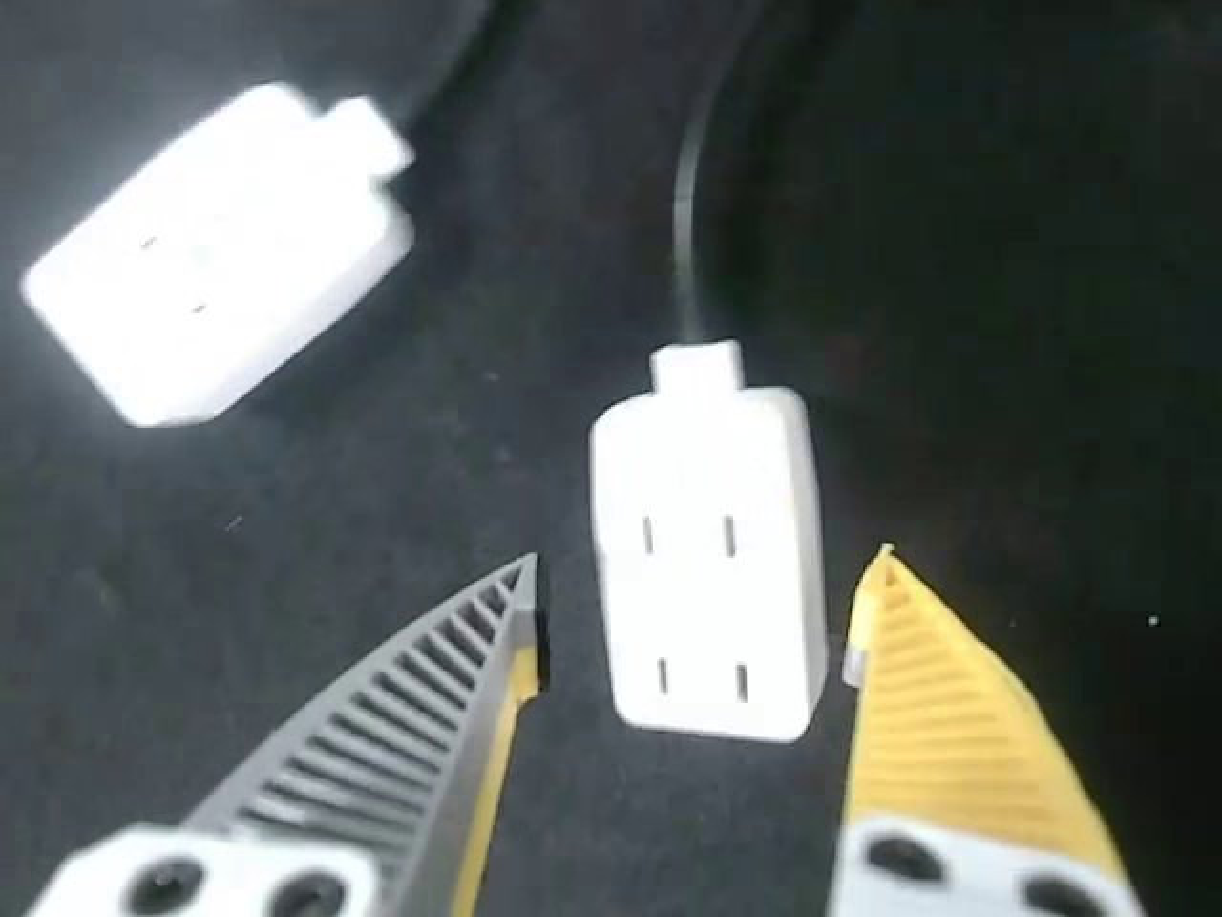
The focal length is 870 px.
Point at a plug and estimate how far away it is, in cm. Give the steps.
Location: (701, 463)
Opposite edges: (696, 345), (718, 735)
Size in the image = sqrt((718 - 696)^2 + (735 - 345)^2) = 391 px
Physical size ≈ 5.6 cm
Depth = focal length * physical size / size in the image = 870 * 5.6 / 391 = 12.5 cm
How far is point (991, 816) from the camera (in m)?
0.078
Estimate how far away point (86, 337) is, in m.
0.128
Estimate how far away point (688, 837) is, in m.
0.153
